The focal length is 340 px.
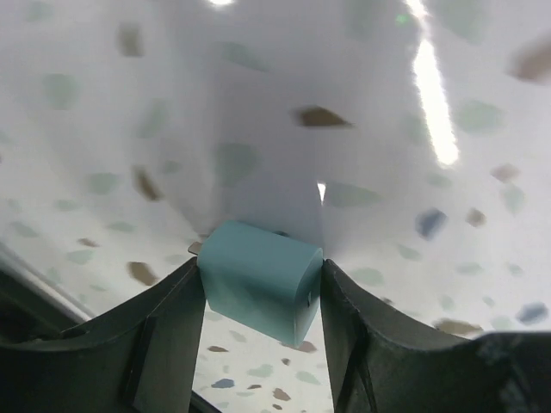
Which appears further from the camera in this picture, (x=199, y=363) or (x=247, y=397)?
(x=247, y=397)

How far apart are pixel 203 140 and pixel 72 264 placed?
110mm

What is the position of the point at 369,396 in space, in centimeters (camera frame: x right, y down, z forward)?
(1.9, 4.0, 7.0)

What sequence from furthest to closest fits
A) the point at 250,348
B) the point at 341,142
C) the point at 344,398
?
1. the point at 250,348
2. the point at 341,142
3. the point at 344,398

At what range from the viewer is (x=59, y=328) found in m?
0.20

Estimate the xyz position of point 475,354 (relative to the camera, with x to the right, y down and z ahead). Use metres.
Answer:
(0.023, 0.017, 0.039)

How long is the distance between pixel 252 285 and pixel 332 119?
0.212ft

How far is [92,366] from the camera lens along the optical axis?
2.14 inches

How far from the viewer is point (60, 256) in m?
0.17

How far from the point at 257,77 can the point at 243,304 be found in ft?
0.27

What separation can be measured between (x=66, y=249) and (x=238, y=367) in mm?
133

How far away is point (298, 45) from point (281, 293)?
81 millimetres

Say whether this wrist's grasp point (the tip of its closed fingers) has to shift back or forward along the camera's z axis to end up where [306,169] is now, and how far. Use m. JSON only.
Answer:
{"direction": "back", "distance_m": 0.021}

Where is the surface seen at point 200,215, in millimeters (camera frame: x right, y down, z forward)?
(-35, 3, 146)

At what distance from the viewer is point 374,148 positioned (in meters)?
0.12

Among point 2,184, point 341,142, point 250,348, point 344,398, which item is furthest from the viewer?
point 250,348

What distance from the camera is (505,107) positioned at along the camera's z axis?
107 mm

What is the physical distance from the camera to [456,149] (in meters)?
0.12

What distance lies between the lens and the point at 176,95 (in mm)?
113

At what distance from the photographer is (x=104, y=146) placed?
12.8 cm

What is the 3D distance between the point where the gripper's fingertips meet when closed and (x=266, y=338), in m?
0.08

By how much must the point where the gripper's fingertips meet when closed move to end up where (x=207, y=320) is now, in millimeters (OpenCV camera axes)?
(-34, 41, 47)

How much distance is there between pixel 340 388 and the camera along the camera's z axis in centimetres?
9.9

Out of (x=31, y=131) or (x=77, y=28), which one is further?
(x=31, y=131)

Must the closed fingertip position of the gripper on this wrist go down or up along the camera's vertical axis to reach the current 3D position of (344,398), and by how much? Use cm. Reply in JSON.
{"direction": "down", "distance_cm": 2.9}

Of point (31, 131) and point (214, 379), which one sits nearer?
point (31, 131)
